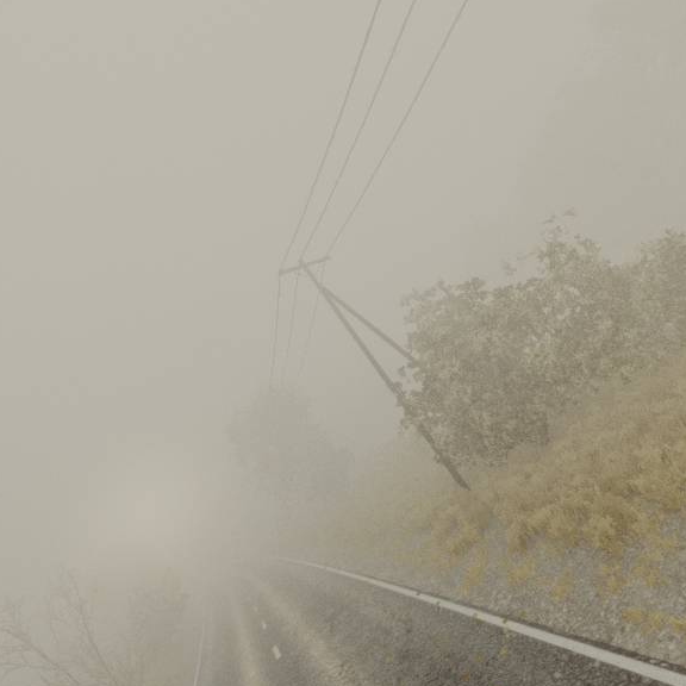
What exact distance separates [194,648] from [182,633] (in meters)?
10.4

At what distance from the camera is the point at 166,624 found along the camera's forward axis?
31980 mm

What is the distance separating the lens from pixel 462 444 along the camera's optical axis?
15.4m

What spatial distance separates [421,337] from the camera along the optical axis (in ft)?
55.2

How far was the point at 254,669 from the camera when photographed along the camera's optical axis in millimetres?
13842

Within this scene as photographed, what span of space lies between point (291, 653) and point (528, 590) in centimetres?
911

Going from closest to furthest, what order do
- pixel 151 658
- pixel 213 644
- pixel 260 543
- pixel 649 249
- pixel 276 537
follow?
pixel 649 249
pixel 213 644
pixel 151 658
pixel 276 537
pixel 260 543

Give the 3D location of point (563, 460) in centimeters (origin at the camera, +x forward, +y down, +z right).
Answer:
(1120, 349, 663)

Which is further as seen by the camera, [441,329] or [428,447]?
[428,447]

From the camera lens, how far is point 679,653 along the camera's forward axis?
179 inches

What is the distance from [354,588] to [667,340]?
13699 mm

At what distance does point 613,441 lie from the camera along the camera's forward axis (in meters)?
9.57

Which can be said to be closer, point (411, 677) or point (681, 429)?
point (411, 677)

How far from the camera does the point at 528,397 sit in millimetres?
13775

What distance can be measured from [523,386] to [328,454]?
2764 cm

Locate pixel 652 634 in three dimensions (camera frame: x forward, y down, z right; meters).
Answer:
(4.99, 3.88, 4.13)

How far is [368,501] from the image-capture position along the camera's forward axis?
2611 cm

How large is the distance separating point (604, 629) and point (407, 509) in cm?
1420

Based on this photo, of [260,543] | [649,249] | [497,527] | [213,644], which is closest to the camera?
[497,527]
